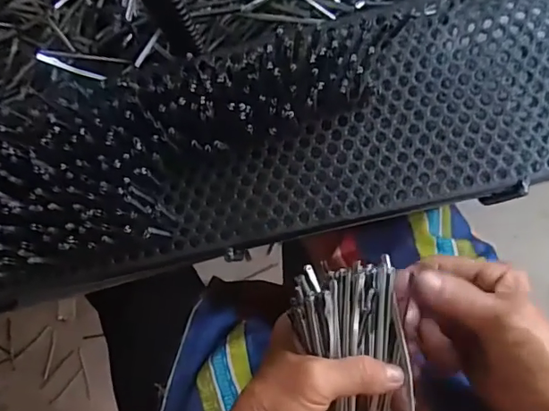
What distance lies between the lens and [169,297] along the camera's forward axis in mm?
531

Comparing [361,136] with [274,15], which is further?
[274,15]

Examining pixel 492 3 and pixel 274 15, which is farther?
pixel 274 15

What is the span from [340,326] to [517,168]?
17.9 centimetres

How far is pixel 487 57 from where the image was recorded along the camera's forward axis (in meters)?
0.388

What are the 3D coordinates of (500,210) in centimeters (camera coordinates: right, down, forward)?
(40.4, 1.4, 94.4)

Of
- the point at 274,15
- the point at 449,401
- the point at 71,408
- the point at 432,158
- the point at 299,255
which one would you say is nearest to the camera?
the point at 449,401

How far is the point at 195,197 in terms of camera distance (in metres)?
0.387

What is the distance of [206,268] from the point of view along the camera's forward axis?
0.698 metres

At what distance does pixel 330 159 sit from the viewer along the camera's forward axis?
1.263ft

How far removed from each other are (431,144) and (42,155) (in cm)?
27.1

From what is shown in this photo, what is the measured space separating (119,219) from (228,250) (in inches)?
3.26

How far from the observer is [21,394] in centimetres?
96.7

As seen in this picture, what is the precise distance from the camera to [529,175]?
0.378m

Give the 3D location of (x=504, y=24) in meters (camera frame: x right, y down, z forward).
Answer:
(0.161, -0.123, 0.387)

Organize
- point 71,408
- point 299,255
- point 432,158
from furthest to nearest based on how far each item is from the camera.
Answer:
point 71,408 > point 299,255 > point 432,158

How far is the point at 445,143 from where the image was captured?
382mm

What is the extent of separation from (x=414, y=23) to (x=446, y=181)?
0.115 m

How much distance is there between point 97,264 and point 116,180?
0.252 feet

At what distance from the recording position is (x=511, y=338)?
0.282 metres

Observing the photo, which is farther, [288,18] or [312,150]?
[288,18]

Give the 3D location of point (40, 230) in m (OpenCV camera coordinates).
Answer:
(-0.159, 0.018, 0.346)

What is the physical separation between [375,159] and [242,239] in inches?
4.43
